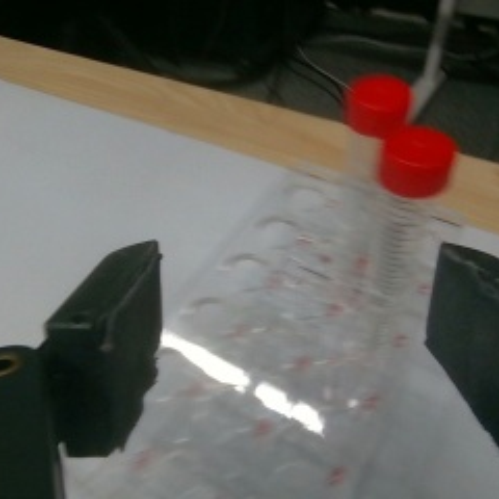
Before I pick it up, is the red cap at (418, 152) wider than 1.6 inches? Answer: no
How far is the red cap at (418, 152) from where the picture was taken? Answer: 4.8 inches
